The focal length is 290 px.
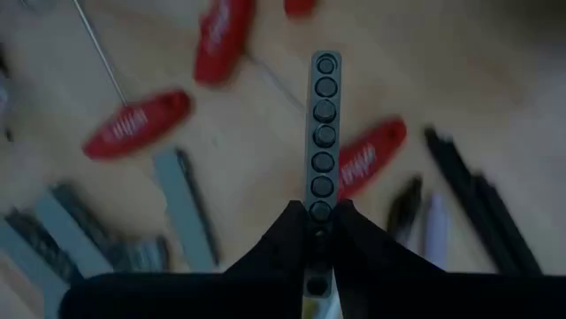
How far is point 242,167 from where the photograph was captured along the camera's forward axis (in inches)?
7.48

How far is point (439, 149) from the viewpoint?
0.571 ft

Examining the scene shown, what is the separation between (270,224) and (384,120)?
0.327ft

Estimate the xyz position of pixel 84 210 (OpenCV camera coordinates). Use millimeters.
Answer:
(-139, 35, 197)

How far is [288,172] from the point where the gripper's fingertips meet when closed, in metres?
0.079

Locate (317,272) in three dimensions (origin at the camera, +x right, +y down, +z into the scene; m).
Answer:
(0.010, 0.035, 0.090)

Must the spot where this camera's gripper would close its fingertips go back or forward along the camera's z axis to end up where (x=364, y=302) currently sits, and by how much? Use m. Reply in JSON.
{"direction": "back", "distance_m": 0.046}

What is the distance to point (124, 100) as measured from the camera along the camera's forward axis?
0.653 feet

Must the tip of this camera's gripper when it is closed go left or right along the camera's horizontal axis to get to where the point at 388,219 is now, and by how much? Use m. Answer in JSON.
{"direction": "right", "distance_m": 0.055}

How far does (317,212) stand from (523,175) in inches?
6.20

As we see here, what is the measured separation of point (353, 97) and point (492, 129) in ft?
0.287

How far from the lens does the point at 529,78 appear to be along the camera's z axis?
0.174 metres

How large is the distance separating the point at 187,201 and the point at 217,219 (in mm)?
23

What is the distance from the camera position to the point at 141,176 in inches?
7.72

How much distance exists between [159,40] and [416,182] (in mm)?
196

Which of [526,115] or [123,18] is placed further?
[123,18]

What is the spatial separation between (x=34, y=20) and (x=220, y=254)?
21.6cm

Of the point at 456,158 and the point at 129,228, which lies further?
the point at 129,228

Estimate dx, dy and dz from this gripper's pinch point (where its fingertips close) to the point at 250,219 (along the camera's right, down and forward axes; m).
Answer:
(-0.033, 0.020, 0.080)

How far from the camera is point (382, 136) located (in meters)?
0.170

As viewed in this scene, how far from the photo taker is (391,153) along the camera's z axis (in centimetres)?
16.8

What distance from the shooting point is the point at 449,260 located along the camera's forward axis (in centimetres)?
17.6

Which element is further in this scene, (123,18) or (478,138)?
(123,18)

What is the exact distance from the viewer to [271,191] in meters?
0.188

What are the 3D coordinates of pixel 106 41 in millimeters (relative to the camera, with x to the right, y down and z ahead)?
(-126, -85, 201)
